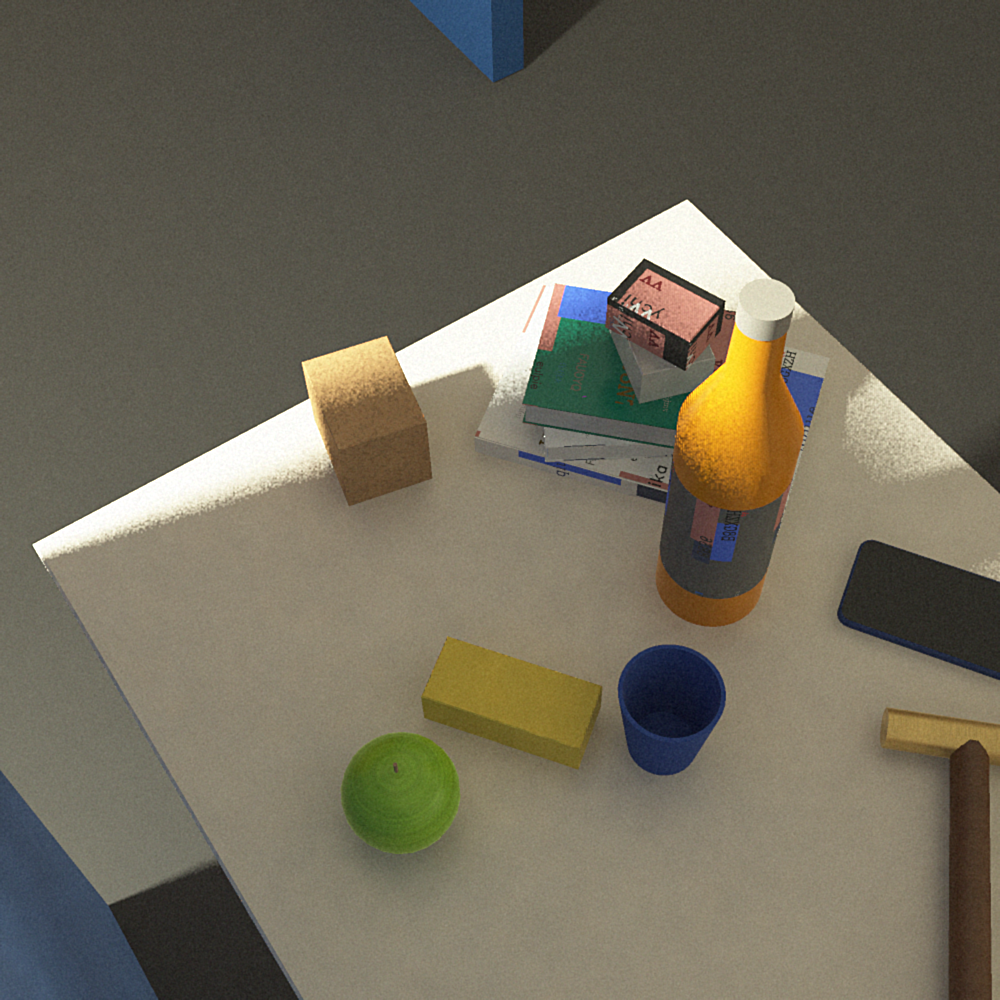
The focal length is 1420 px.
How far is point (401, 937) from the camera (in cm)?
88.2
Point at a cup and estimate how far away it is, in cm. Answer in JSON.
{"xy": [669, 706], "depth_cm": 95.2}
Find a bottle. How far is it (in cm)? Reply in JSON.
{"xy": [732, 469], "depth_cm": 84.0}
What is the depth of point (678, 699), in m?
0.943
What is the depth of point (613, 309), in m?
1.003
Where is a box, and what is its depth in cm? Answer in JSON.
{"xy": [368, 420], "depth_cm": 101.1}
